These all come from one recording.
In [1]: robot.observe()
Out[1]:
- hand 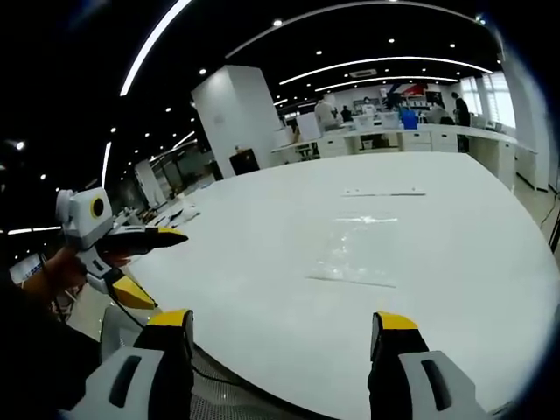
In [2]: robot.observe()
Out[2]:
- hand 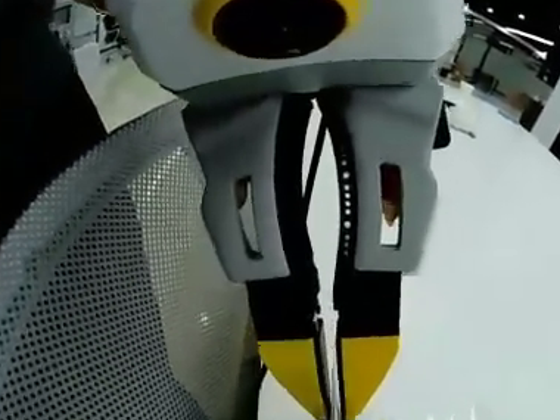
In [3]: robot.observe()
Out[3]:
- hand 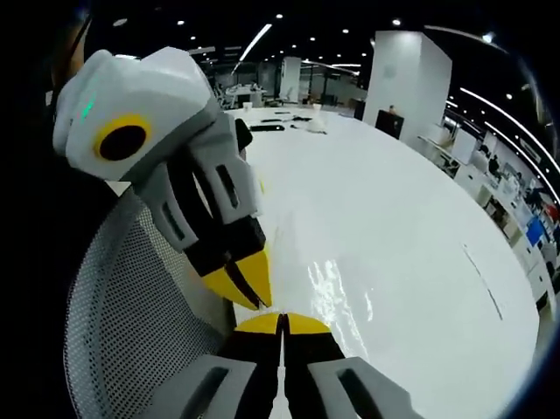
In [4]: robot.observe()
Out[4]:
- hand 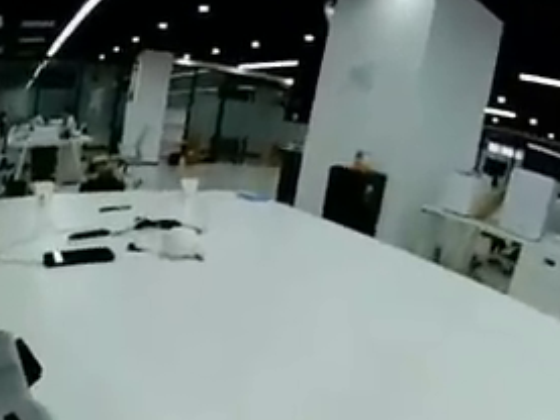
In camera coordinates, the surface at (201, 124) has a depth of 572.5cm.
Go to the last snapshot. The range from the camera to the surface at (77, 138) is 466.7cm.
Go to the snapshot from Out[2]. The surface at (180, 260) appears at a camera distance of 22.5cm.
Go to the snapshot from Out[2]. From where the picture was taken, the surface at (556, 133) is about 187.5cm away.
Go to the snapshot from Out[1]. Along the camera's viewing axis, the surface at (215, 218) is 83.1cm out.
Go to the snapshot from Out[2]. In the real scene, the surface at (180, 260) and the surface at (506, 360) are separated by 32.6cm, point to point.
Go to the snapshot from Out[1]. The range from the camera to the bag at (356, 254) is 35.9cm.
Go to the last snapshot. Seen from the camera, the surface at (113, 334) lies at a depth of 60.4cm.
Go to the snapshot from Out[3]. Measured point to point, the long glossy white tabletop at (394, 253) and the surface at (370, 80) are 311.9cm apart.
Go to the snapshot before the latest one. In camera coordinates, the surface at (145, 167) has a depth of 8.5cm.
